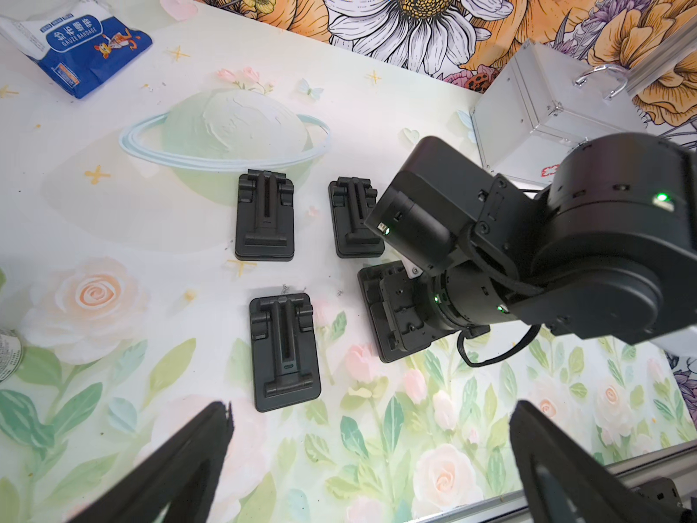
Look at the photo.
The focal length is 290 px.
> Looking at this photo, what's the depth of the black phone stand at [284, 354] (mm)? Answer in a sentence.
Along the camera's viewing axis, the black phone stand at [284, 354] is 316 mm out.
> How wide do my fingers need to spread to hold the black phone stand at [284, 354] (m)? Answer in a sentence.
The real width of the black phone stand at [284, 354] is roughly 0.07 m.
